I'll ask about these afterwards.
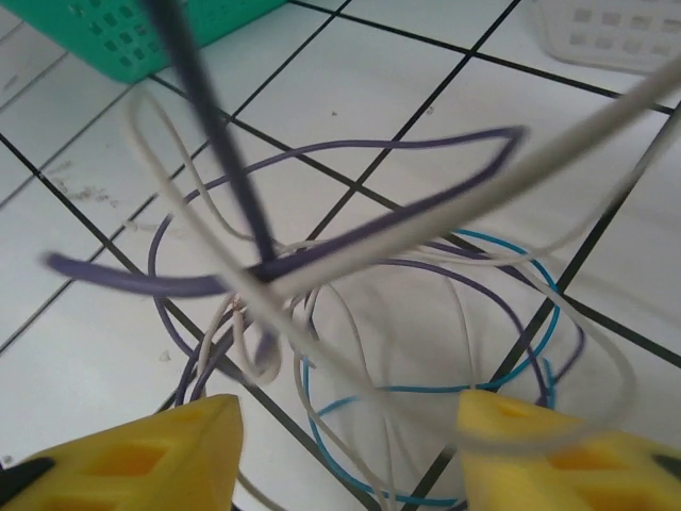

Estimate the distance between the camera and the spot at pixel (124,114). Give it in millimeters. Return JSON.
{"result_mm": 279}
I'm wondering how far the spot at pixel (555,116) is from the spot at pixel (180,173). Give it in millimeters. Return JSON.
{"result_mm": 198}
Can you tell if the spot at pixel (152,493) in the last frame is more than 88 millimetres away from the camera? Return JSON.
{"result": false}
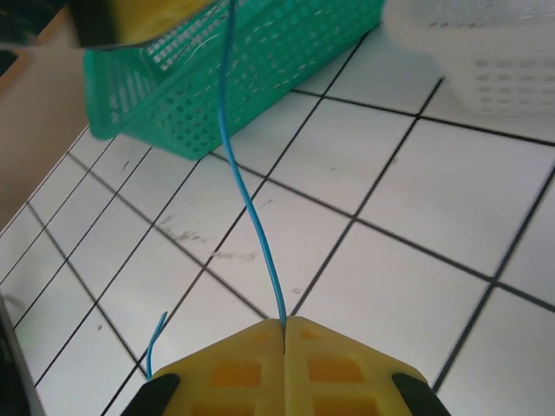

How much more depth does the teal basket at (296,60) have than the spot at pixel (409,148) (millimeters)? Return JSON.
{"result_mm": 60}
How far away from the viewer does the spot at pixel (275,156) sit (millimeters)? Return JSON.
{"result_mm": 331}
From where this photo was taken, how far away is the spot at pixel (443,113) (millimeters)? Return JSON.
{"result_mm": 266}
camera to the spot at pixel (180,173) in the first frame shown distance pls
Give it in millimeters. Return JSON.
{"result_mm": 241}
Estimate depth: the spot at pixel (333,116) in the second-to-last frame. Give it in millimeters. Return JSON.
{"result_mm": 229}
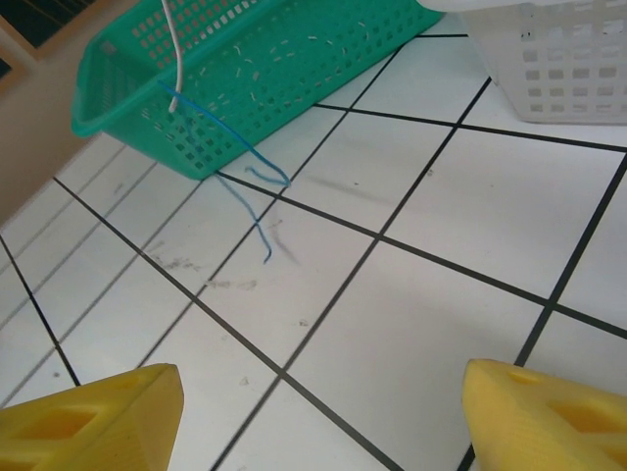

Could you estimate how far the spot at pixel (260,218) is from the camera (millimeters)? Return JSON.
{"result_mm": 301}
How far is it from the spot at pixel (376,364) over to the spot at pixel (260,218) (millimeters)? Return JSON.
{"result_mm": 150}
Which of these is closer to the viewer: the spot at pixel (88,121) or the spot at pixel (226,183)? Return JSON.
{"result": "spot at pixel (88,121)"}
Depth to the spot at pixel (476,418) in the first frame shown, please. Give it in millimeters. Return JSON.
{"result_mm": 80}
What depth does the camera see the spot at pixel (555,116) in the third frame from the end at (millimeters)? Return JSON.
{"result_mm": 192}
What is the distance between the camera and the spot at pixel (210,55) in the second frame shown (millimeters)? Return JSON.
{"result_mm": 273}
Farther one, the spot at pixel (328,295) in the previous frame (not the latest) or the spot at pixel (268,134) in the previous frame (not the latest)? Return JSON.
{"result": "spot at pixel (268,134) in the previous frame (not the latest)"}
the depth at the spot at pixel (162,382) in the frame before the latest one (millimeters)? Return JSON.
{"result_mm": 61}
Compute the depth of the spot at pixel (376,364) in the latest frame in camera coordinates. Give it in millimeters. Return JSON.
{"result_mm": 197}
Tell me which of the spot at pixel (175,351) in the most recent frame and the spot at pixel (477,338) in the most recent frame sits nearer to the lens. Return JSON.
{"result": "spot at pixel (477,338) in the most recent frame"}
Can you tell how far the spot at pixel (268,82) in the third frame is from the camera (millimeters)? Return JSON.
{"result_mm": 312}
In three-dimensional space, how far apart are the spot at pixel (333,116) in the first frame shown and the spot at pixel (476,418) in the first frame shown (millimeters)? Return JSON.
{"result_mm": 187}
